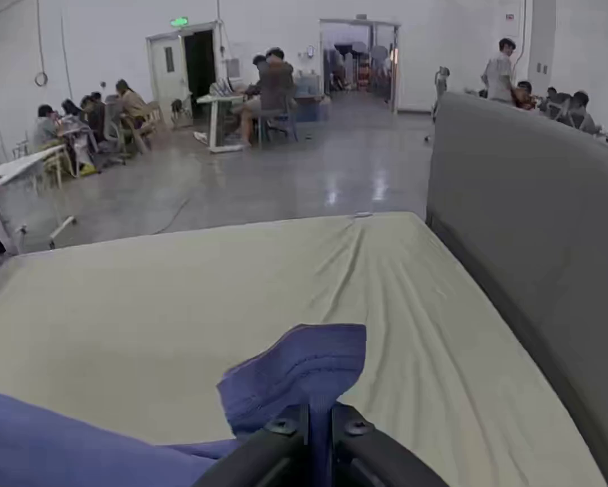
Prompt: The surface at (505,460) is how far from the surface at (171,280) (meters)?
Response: 1.011 m

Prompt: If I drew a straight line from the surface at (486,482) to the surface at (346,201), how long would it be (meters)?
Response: 2.456 m

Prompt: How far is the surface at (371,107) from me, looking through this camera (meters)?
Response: 7.179 m

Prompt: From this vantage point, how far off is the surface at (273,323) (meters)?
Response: 0.792 m

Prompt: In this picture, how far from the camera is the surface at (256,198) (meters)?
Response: 2.834 m

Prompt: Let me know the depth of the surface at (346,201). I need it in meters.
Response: 2.727 m

